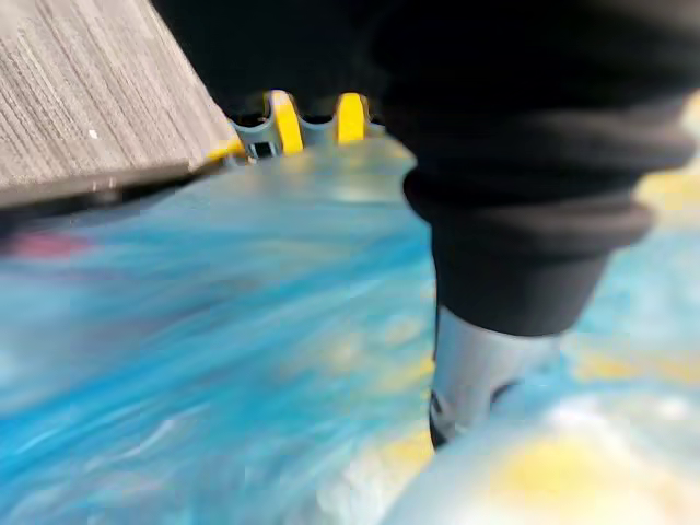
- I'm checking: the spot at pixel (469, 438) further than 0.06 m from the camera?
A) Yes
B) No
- A
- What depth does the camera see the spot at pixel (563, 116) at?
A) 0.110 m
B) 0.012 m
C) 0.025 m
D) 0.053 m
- D
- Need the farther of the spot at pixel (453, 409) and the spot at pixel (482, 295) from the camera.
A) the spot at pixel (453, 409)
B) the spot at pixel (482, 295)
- A
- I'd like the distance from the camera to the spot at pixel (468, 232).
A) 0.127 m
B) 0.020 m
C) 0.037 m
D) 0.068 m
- D
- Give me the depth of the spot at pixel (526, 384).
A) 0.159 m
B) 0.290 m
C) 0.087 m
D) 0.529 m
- C
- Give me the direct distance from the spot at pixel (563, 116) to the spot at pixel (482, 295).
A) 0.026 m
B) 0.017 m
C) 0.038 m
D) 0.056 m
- C
